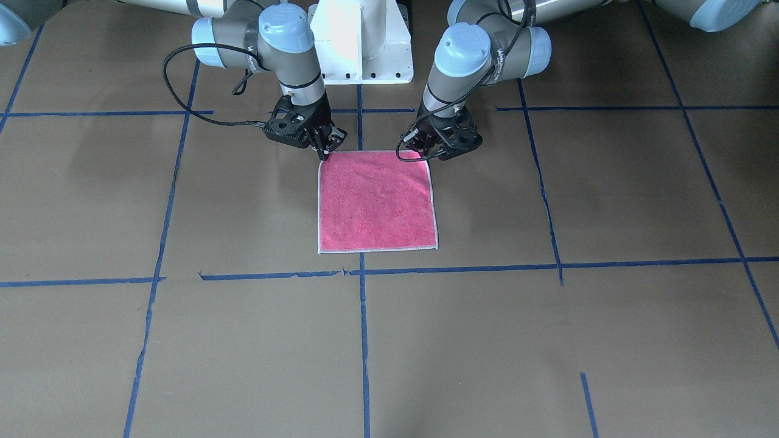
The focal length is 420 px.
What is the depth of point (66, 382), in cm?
73.1
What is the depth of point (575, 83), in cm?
106.2
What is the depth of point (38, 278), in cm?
80.8
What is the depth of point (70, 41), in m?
1.045
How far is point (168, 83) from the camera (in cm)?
101.4
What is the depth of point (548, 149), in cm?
97.4
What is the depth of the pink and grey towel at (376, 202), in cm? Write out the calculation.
Edge pixels: (317, 202), (434, 202)
Real size ~ 24.8 cm
Size in the image = 434 - 317 = 117 px
Depth = focal length * real size / size in the image = 420 * 24.8 / 117 = 89.0 cm
